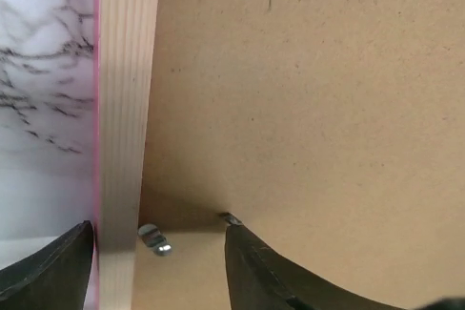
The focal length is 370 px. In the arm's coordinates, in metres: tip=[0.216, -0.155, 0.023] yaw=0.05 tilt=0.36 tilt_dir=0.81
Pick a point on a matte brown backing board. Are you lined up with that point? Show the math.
Matte brown backing board: at (315, 89)
Going straight down, the gripper lands at: (156, 218)
Error right in the image ≈ 0.062 m
Error up in the image ≈ 0.051 m
Image right, in the arm's axes = (cos(yaw), sin(yaw)) = (cos(0.05), sin(0.05)) = (0.999, 0.050)
Image up, in the arm's axes = (-sin(yaw), cos(yaw)) = (-0.050, 0.999)
Move = error right × image right + error up × image up = 0.062 × (0.999, 0.050) + 0.051 × (-0.050, 0.999) = (0.059, 0.054) m
Goal = tip + move = (0.216, -0.155) + (0.059, 0.054) = (0.275, -0.101) m
Distance to move = √(0.059² + 0.054²) = 0.080 m
Lined up (within 0.02 m)? 0.080 ≥ 0.02, so no
